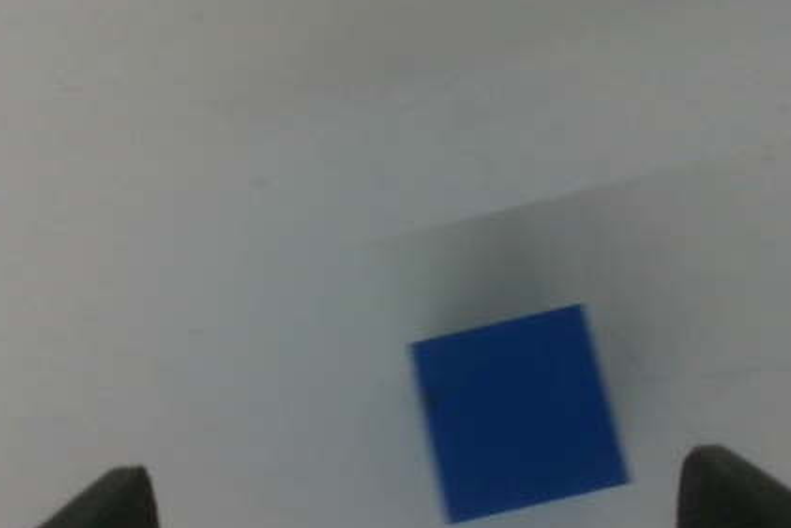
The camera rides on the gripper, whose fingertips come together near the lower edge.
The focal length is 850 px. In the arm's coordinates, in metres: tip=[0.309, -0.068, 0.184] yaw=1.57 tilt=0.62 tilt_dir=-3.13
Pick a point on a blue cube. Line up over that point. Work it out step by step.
Blue cube: at (526, 451)
Going straight down, the gripper lands at: (424, 525)
Error right in the image ≈ 0.027 m
Error up in the image ≈ 0.018 m
Image right, in the arm's axes = (cos(yaw), sin(yaw)) = (cos(1.57), sin(1.57)) = (0.001, 1.000)
Image up, in the arm's axes = (-sin(yaw), cos(yaw)) = (-1.000, 0.001)
Move = error right · image right + error up · image up = 0.027 · (0.001, 1.000) + 0.018 · (-1.000, 0.001) = (-0.018, 0.027) m
Target = tip + move = (0.309, -0.068) + (-0.018, 0.027) = (0.291, -0.041) m
Distance to move = √((-0.018)² + 0.027²) = 0.032 m
Already lined up (within 0.02 m)? 0.032 ≥ 0.02, so no
